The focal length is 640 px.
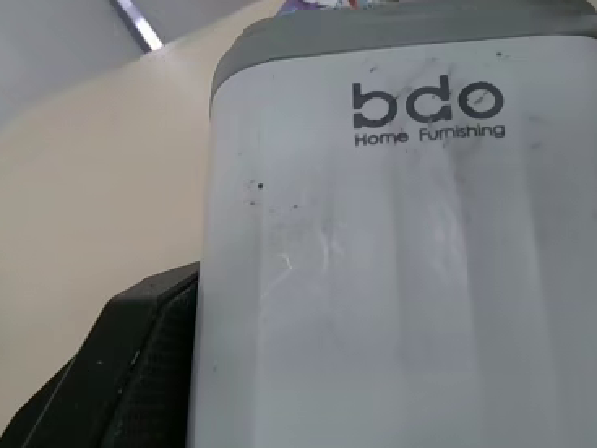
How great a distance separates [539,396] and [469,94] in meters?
0.038

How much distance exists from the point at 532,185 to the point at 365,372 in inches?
1.14

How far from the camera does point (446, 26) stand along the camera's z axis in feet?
0.282

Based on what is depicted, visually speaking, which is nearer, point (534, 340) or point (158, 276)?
point (534, 340)

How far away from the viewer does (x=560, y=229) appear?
0.226ft

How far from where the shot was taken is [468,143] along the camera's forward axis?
7.6cm

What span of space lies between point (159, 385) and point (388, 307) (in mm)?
27

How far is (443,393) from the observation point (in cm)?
6.5

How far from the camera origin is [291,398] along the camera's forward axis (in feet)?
0.222

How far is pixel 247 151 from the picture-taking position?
3.35 inches

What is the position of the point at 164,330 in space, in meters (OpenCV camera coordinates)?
(-0.015, 0.012, 0.076)

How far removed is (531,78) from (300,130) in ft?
0.100

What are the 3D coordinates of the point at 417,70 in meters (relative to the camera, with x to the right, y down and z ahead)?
(0.016, -0.020, 0.083)

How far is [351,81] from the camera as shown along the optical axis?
0.085 meters

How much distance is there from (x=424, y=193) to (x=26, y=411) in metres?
0.048

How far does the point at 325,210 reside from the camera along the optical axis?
76 mm

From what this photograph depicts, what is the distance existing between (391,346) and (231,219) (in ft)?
0.086

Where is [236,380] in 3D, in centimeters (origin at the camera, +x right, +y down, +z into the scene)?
(-0.7, 1.7, 7.1)

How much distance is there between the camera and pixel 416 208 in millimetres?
73
